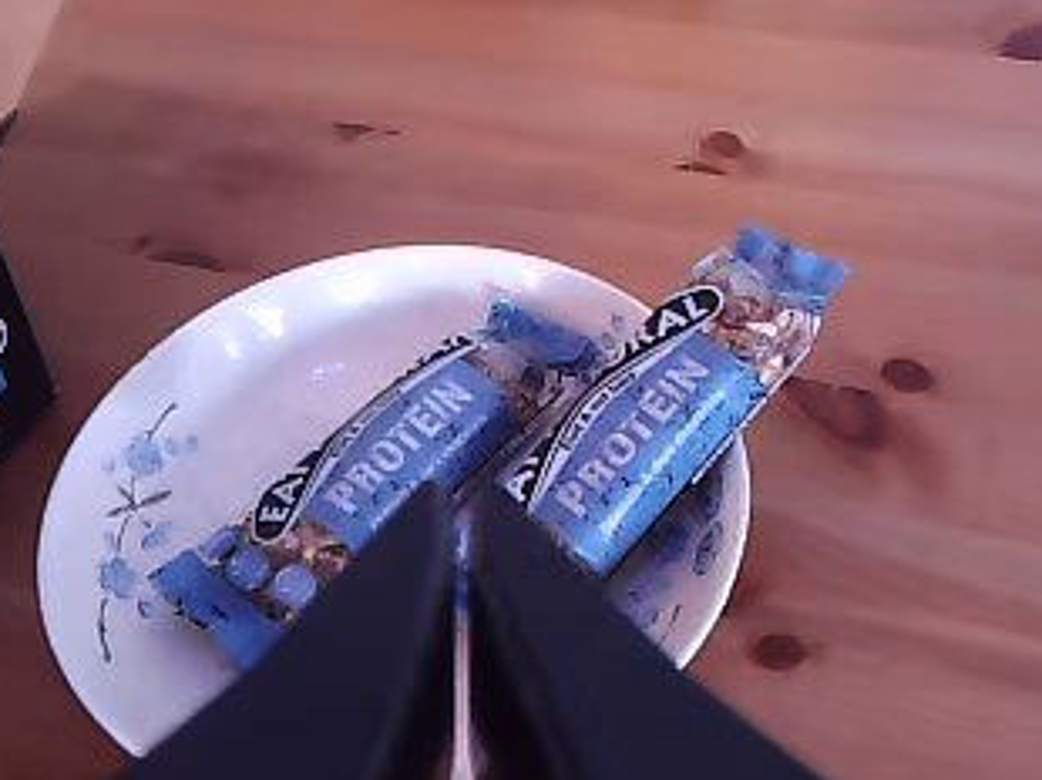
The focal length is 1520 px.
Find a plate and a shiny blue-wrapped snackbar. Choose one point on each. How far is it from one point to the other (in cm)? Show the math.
Plate: pixel (253, 384), depth ≈ 47.4 cm
Shiny blue-wrapped snackbar: pixel (468, 401), depth ≈ 43.5 cm
Difference across the image ≈ 6.6 cm
Depth difference = 47.4 − 43.5 = 3.9 cm
Distance = √(difference across the image² + depth difference²) = √(6.6² + 3.9²) = 7.7 cm
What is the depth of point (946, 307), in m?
0.491
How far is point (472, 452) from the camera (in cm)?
42.6
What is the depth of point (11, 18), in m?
0.473
